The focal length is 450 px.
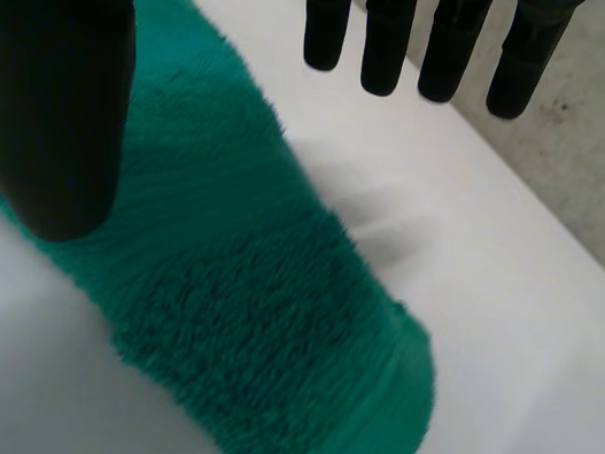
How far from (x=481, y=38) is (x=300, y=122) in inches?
11.52

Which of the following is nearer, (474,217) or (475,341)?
(475,341)

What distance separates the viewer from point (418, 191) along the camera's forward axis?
0.299m

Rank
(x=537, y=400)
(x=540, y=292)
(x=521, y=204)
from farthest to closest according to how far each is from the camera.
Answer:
(x=521, y=204), (x=540, y=292), (x=537, y=400)

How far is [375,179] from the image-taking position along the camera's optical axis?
284 mm

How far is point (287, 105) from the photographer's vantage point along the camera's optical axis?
0.300m

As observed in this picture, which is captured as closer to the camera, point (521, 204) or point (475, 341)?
point (475, 341)

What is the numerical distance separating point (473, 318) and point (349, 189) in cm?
9.8

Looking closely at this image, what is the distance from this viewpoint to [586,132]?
0.424 metres

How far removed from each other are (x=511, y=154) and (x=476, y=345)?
31.7 cm

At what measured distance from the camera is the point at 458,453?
0.534 feet

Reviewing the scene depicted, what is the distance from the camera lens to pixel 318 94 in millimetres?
331

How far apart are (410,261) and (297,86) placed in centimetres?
16.2

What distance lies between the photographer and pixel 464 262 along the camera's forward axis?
0.861 ft

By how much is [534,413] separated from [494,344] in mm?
34

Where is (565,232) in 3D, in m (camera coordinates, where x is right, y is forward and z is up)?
(0.258, 0.434, -0.006)

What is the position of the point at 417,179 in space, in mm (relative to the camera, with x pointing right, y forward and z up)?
(80, 311, 33)

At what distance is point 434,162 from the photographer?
0.347 m

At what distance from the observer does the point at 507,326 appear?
0.237 metres

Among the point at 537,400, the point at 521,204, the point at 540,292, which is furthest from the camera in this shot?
the point at 521,204

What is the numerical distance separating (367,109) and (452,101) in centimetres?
19.0

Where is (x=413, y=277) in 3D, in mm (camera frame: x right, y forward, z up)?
(56, 226, -25)

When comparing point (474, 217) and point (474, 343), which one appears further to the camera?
point (474, 217)
